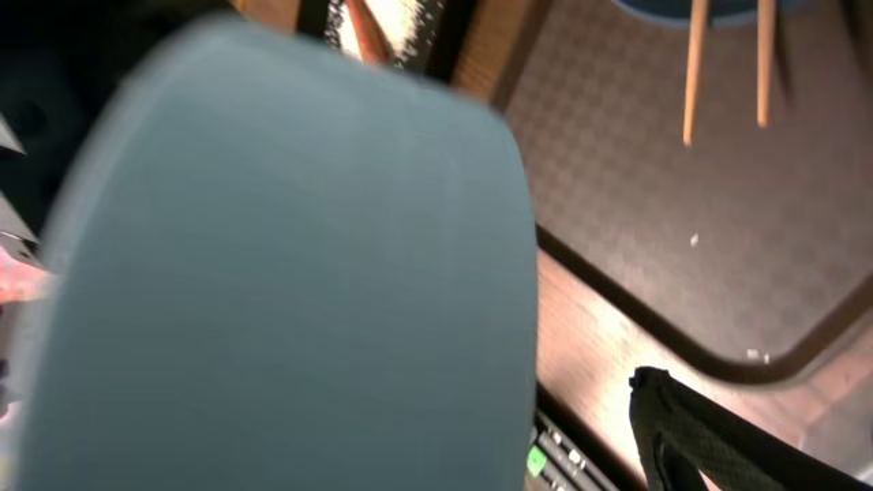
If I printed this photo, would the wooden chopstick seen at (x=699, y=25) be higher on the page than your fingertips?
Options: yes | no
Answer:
yes
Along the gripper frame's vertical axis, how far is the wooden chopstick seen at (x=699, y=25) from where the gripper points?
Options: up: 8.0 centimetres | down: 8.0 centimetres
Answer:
up: 8.0 centimetres
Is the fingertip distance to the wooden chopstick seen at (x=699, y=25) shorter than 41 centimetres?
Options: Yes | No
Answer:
Yes
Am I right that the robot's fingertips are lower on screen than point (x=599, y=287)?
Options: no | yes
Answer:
yes
